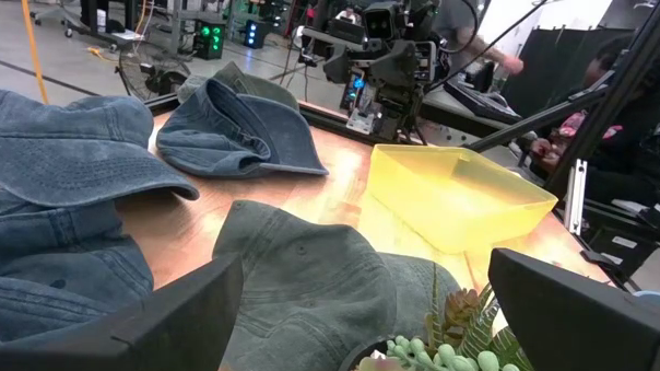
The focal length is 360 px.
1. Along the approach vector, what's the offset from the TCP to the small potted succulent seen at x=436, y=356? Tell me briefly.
3 cm in the pointing direction.
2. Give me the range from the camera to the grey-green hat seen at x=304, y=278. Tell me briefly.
About 26 cm.
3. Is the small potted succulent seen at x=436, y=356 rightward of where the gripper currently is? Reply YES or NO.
YES
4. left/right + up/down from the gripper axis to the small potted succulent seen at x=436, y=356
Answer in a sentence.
Move 4 cm right and 6 cm down.
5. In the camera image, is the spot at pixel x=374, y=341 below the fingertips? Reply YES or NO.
YES.
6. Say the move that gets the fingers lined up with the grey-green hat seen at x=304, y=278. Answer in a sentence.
I'd say 3 cm left and 9 cm down.
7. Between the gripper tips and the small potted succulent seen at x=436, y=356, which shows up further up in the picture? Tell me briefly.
In the picture, the gripper tips appear further up.
